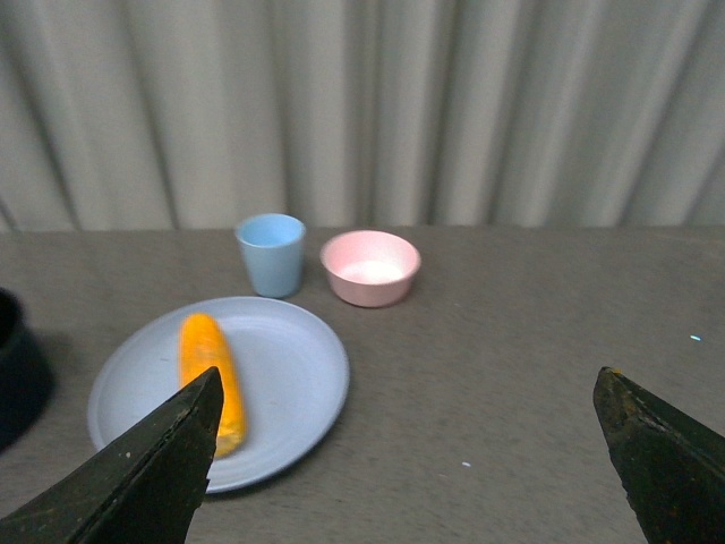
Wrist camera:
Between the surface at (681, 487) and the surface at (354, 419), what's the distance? ~35.4 centimetres
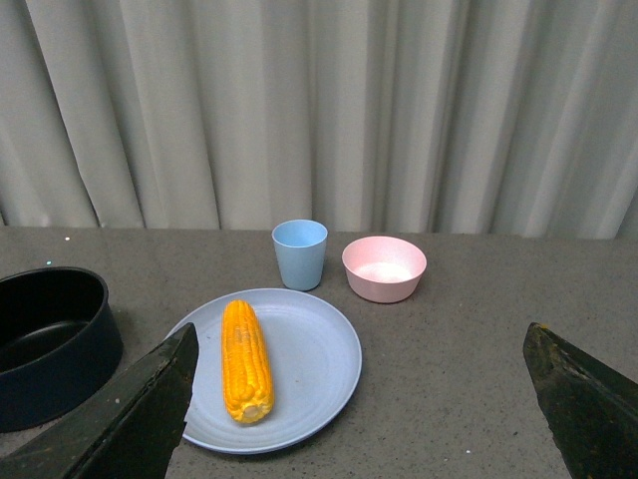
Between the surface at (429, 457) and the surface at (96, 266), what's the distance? ~56.1 centimetres
